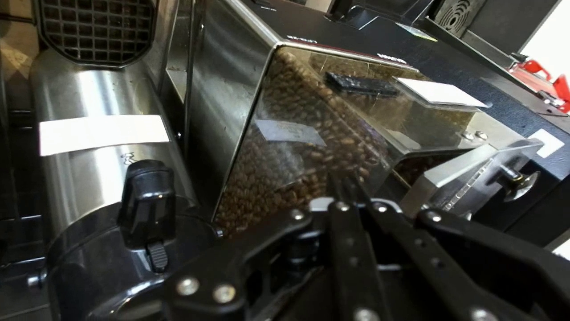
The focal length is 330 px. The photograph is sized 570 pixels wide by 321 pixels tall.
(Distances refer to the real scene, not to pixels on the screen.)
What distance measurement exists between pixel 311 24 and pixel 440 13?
1.605 ft

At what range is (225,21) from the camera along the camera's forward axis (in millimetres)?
325

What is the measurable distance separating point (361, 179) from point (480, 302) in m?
0.127

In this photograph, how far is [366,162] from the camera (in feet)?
0.647

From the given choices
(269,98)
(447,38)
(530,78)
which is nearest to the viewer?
(269,98)

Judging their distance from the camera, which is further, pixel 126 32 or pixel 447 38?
pixel 447 38

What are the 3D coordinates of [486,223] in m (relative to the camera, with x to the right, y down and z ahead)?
(0.247, 0.077, 0.402)

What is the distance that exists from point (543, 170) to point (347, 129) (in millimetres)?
278

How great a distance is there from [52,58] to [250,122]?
0.263m

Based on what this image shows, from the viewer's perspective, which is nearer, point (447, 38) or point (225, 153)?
point (225, 153)

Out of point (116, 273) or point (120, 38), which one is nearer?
point (116, 273)

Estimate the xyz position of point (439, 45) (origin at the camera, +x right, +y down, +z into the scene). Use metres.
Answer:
(0.260, -0.196, 0.553)

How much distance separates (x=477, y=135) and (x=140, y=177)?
0.241 m

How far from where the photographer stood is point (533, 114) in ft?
1.266

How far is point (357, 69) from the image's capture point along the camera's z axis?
283 mm

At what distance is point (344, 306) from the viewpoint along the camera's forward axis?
0.077 m

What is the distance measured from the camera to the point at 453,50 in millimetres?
568

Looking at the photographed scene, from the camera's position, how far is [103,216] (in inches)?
9.93

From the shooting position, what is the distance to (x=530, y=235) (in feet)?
1.205

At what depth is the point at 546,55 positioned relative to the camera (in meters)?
0.687

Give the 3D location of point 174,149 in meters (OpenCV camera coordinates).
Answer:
(-0.115, -0.012, 0.338)

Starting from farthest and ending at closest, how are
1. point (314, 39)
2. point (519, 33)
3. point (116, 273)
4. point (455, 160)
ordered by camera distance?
point (519, 33), point (314, 39), point (116, 273), point (455, 160)

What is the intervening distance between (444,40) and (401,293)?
2.290 ft
